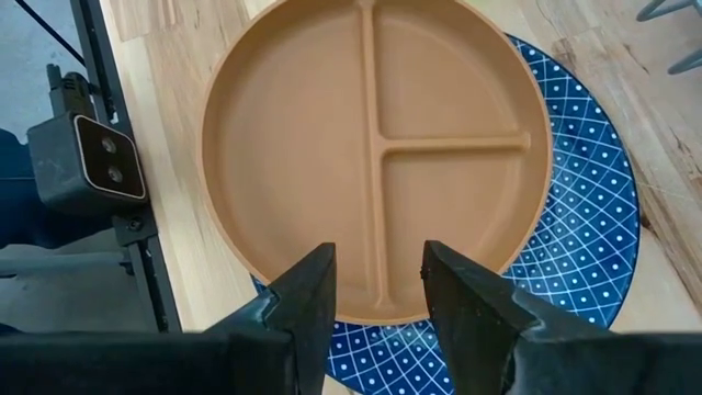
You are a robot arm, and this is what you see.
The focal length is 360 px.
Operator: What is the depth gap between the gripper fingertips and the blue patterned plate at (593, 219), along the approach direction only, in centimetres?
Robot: 8.3 centimetres
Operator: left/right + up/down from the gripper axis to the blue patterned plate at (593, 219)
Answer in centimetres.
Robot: right 12.4 centimetres; down 2.6 centimetres
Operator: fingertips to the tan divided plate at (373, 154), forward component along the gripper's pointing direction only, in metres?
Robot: 0.088 metres
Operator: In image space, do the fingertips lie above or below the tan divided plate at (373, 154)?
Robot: below
